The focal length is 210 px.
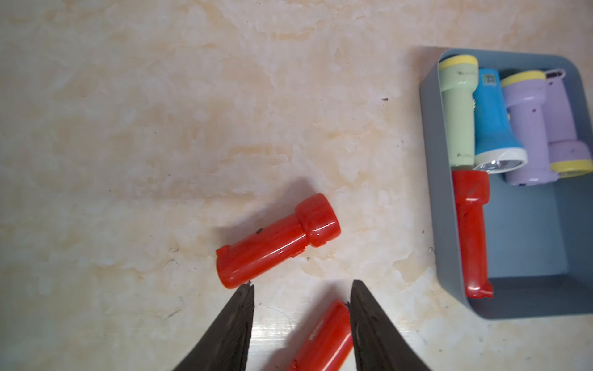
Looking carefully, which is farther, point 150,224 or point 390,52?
point 390,52

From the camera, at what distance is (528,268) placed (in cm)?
24.6

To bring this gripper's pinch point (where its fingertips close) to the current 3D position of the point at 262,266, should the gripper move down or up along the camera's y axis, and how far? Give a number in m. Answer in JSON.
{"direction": "down", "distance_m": 0.024}

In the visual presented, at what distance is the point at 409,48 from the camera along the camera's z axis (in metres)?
0.278

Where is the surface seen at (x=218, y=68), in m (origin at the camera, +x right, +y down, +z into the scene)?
(-0.095, -0.123, 0.249)

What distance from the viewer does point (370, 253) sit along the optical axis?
9.17 inches

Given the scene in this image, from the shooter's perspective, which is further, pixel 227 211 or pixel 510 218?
pixel 510 218

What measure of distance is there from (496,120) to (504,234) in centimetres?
12.9

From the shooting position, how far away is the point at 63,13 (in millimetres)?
242

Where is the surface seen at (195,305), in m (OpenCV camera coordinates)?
(-0.103, 0.120, 0.210)

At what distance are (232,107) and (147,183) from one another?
0.395 ft

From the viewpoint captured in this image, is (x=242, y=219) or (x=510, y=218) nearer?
(x=242, y=219)

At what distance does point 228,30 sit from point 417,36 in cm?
25.0

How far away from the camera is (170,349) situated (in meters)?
0.202

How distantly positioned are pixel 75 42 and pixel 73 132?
102 millimetres

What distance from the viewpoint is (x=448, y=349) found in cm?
22.6

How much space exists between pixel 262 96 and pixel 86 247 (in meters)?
0.236

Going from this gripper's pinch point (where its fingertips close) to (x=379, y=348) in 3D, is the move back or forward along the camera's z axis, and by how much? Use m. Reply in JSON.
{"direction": "back", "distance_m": 0.032}

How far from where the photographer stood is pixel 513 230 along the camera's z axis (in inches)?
9.88

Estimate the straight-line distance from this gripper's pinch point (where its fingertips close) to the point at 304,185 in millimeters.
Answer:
149

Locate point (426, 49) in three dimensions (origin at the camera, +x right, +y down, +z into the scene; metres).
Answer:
(0.172, -0.163, 0.280)

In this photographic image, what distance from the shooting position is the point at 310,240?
0.194 m

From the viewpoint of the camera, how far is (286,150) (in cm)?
24.2

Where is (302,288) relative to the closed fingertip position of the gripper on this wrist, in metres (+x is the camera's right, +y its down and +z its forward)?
(0.005, 0.059, 0.126)

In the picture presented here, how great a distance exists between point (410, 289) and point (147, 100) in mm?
357
